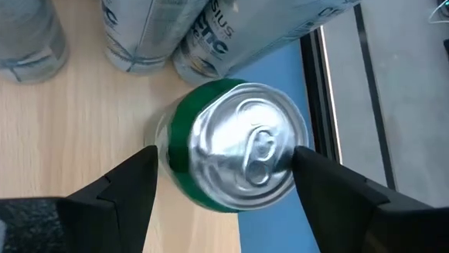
Query: how much the gripper must go left-right, up-down and front-back for touching the green can near 236,156, in cm?
Result: 0.2 cm to the right, 0.5 cm up, 0.7 cm back
